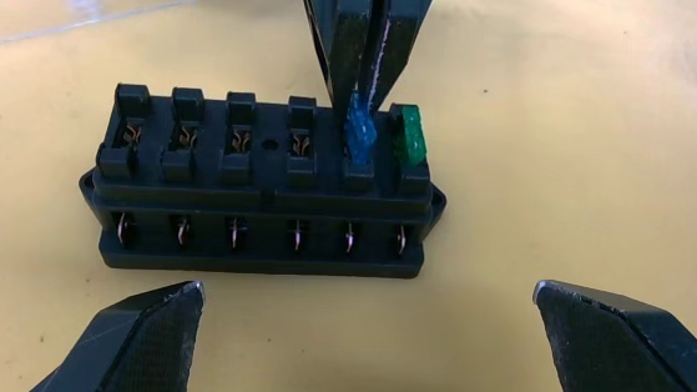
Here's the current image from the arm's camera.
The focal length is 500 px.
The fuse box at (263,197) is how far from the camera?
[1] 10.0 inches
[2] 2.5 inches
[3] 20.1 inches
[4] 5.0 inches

4

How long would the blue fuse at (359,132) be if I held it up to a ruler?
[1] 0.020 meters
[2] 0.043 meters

1

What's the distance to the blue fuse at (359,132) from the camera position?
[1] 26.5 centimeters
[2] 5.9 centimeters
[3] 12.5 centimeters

3

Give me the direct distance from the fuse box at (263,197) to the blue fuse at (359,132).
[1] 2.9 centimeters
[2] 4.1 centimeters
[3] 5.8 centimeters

1

